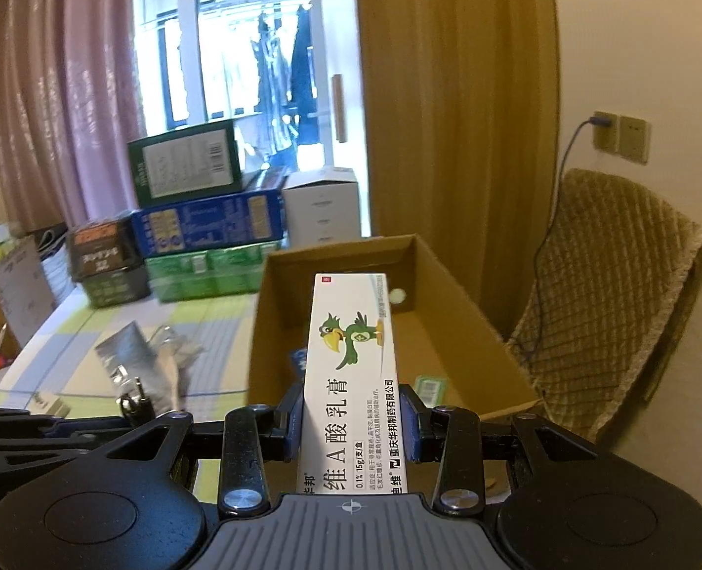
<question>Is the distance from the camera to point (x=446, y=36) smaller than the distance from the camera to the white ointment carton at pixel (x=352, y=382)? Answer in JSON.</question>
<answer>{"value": false}</answer>
